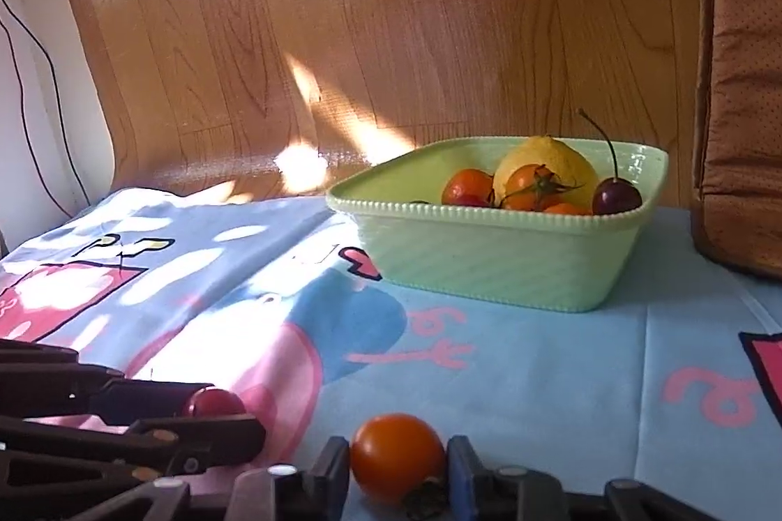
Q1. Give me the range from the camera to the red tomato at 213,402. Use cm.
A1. ~18.2 cm

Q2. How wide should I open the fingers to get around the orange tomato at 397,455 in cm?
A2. ~2.5 cm

